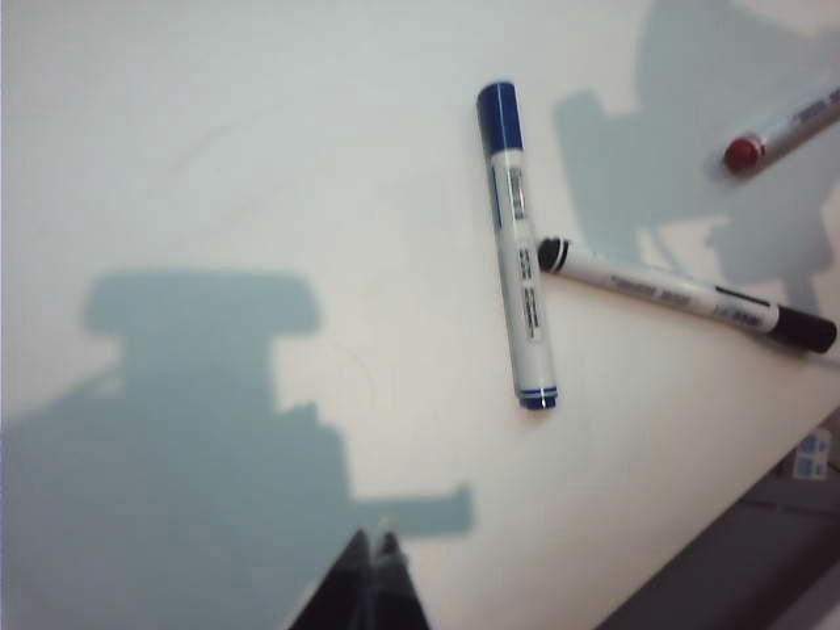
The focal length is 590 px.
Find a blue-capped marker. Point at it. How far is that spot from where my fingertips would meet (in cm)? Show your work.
Where the fingertips would meet: at (373, 555), depth ~ 9.5 cm
Blue-capped marker: at (532, 364), depth ~ 25.3 cm
Forward = object depth - fingertip depth = 25.3 - 9.5 = 15.8 cm
Right of the fingertips ~ 5.2 cm
Down from the fingertips ~ -1.8 cm
Distance = sqrt(forward**2 + right**2 + down**2) = sqrt(15.8**2 + 5.2**2 + (-1.8)**2) = 16.7 cm
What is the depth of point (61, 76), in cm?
24.4
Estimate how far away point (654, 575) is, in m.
0.267
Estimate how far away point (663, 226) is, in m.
0.283
